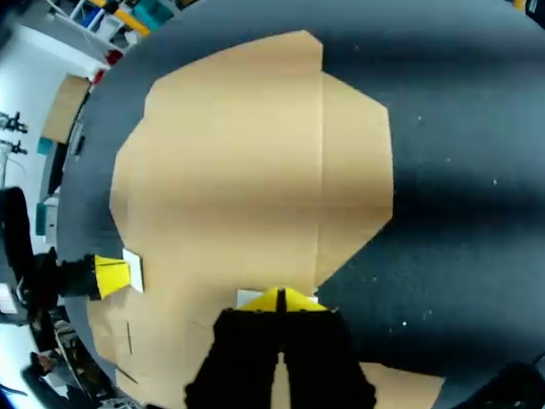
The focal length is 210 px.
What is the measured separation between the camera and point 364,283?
0.096m

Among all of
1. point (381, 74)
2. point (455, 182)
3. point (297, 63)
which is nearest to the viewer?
point (455, 182)

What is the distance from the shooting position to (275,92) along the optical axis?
12.9cm

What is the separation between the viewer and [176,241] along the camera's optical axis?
0.144 metres

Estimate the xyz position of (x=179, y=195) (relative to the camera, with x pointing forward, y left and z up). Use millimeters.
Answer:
(148, 69, 7)

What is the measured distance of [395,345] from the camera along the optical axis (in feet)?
0.268

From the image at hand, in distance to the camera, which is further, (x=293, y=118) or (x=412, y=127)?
(x=293, y=118)

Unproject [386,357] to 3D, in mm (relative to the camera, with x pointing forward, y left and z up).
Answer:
(82, -63, -85)

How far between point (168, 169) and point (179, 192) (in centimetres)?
2.6

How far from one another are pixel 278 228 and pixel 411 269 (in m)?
0.076

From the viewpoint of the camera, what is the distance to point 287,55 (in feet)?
0.427

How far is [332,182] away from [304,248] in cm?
3.8

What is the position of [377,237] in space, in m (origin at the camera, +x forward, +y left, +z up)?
(0.096, -0.052, -0.016)

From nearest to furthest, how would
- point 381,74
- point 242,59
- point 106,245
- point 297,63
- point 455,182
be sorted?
point 455,182
point 381,74
point 297,63
point 242,59
point 106,245

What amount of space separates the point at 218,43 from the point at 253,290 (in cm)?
22.8

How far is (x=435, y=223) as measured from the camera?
0.085 meters

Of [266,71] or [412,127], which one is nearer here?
[412,127]

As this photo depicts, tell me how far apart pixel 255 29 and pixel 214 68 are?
0.058 meters

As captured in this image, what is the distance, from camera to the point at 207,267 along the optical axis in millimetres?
131

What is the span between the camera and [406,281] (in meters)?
0.087

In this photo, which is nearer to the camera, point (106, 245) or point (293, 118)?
point (293, 118)

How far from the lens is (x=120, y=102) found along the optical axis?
245 mm

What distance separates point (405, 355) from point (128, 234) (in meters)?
0.241
